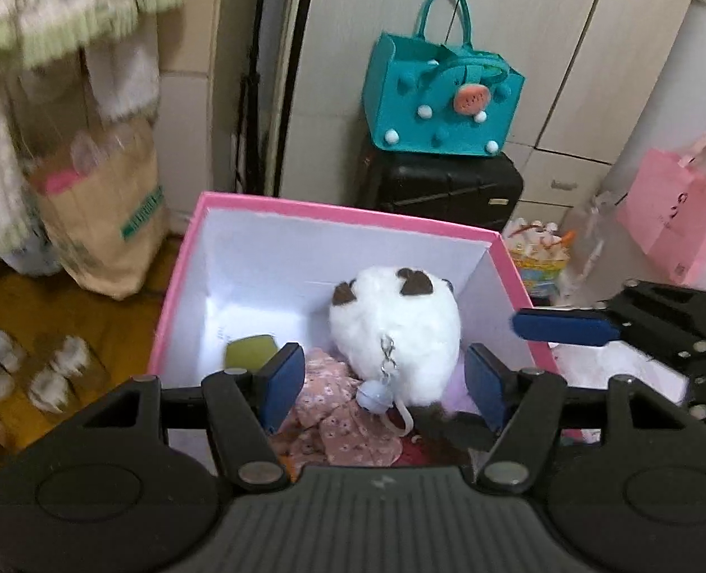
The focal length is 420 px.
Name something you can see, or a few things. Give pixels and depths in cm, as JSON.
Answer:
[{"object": "box", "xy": [320, 214], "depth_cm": 26.2}, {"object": "pale blue bell", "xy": [368, 394], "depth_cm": 21.2}, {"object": "plush toy", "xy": [396, 337], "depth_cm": 22.2}, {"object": "hard black ribbed suitcase", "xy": [444, 186], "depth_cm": 82.0}, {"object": "teal felt bag", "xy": [441, 87], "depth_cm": 70.1}, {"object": "crumpled pink floral cloth", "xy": [335, 416], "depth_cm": 20.9}]

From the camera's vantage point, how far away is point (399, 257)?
289 mm

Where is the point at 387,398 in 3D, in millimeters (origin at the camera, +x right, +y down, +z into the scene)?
(17, 59, 214)

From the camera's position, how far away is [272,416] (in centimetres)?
11.3

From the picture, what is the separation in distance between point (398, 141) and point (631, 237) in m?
0.776

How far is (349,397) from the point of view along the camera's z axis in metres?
0.214

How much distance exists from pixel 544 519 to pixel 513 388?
6.3cm

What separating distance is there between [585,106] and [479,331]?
1.004 metres

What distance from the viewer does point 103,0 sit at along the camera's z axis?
47.4 centimetres

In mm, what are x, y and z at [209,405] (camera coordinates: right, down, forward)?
(-33, 28, 90)

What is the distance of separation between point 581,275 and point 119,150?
53.15 inches

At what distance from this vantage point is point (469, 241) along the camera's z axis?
0.923 feet

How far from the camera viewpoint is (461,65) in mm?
671

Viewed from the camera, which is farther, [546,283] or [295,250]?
[546,283]

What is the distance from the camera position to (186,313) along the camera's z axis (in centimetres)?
22.5

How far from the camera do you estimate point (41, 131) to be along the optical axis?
846mm

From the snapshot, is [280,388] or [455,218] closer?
[280,388]

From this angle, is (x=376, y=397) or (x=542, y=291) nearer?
(x=376, y=397)
